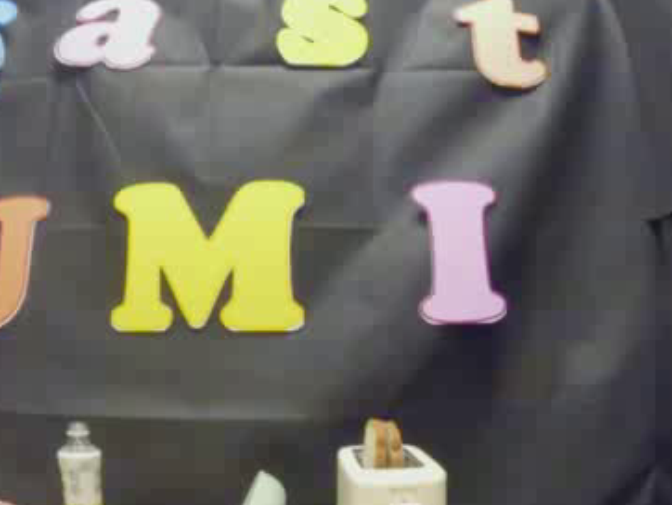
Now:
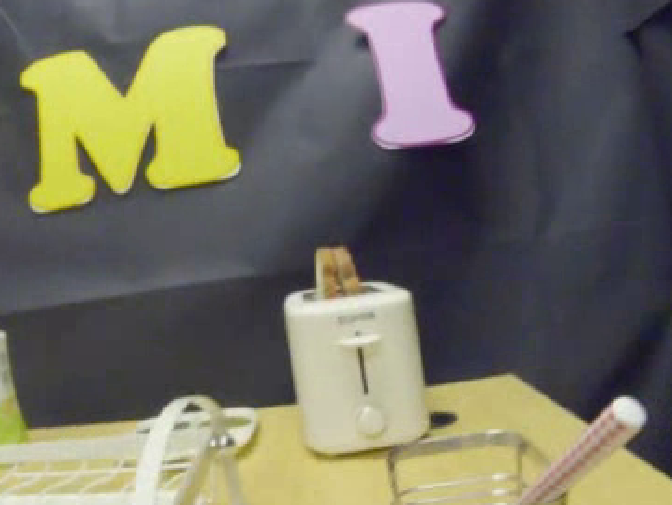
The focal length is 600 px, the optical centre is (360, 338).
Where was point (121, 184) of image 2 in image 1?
[196, 320]
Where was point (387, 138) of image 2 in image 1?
[432, 314]
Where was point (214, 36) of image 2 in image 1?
[294, 194]
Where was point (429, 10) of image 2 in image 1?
[483, 192]
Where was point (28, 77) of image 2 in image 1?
[121, 199]
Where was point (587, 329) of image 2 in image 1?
[574, 485]
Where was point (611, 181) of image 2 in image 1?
[614, 359]
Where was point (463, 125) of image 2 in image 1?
[497, 308]
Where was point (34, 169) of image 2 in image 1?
[118, 290]
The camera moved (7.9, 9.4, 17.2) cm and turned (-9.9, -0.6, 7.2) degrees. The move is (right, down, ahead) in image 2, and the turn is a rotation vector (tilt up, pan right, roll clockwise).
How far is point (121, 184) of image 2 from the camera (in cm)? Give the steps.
Same point in image 1: (196, 320)
Lens distortion: too large to triangulate
Depth ≈ 85.4 cm
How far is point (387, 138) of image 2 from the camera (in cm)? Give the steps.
Same point in image 1: (432, 314)
Lens distortion: too large to triangulate
Depth ≈ 87.1 cm
